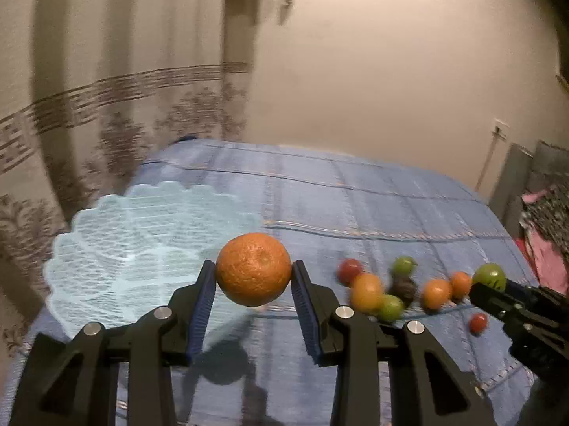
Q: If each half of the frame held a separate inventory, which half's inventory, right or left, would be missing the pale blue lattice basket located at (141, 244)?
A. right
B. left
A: A. right
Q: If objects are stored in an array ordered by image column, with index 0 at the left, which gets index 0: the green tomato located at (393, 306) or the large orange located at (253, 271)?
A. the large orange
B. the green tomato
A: A. the large orange
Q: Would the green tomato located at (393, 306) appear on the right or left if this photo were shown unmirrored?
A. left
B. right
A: B. right
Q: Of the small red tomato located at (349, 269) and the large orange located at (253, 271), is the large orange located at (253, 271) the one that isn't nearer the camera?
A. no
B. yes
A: A. no
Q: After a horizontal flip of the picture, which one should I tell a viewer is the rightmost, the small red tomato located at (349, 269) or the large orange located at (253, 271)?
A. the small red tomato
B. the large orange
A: B. the large orange
